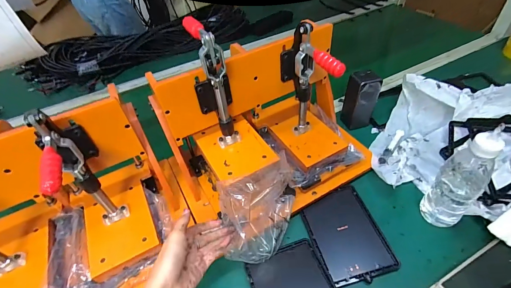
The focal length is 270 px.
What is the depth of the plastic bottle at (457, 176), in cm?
42.0
